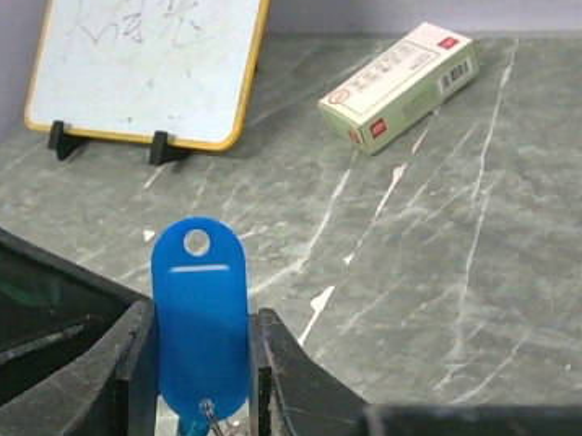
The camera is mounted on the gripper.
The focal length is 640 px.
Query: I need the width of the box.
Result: 6.0 cm
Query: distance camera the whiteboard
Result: 59.8 cm
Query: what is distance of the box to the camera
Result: 47.7 cm
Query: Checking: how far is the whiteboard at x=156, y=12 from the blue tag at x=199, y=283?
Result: 50.7 cm
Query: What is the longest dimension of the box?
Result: 11.9 cm
